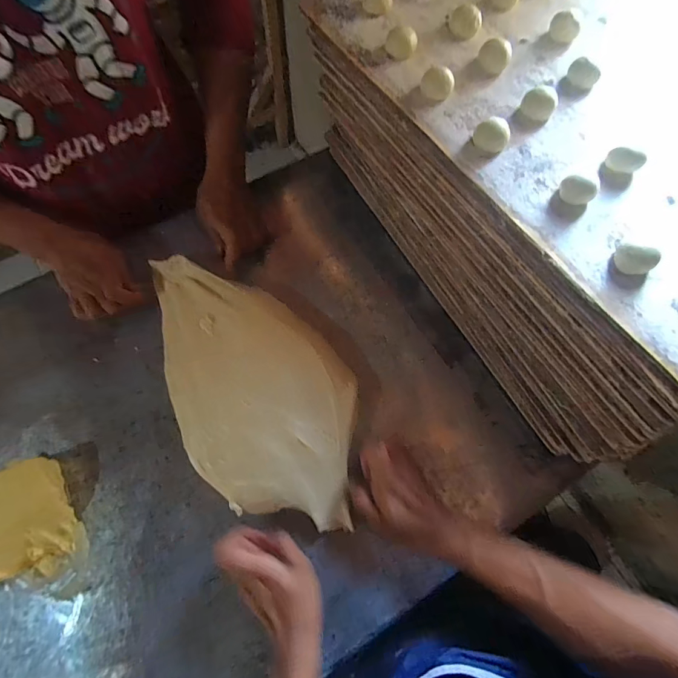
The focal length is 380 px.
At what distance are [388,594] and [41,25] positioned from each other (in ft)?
2.279

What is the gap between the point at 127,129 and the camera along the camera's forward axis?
19.00 inches

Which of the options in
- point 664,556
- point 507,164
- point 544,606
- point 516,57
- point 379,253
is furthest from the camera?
point 664,556

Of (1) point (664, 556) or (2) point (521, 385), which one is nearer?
(2) point (521, 385)

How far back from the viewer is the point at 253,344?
1.536 feet

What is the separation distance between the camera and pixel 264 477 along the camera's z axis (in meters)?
0.436

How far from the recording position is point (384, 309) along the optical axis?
549 mm

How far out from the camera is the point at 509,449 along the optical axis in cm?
49.8

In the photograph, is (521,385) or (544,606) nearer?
(544,606)

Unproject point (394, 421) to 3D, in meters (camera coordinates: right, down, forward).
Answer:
(0.073, 0.108, 0.492)

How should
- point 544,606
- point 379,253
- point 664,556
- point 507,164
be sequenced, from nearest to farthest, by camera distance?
point 544,606 < point 507,164 < point 379,253 < point 664,556

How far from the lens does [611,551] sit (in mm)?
1252

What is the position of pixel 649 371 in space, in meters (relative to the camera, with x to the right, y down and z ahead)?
(0.271, 0.028, 0.328)

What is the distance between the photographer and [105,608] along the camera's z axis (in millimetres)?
420

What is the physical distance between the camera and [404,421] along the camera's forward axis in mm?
493

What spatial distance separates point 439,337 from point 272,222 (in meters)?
0.312

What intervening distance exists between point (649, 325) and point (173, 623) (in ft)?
1.863

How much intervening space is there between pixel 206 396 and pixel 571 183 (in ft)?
1.482

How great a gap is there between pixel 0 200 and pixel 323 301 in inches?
17.68

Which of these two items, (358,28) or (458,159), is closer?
(458,159)

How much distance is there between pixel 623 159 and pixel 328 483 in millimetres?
467

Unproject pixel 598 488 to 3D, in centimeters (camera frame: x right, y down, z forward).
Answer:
(82.7, 47.6, 120.1)

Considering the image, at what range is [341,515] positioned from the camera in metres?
0.449
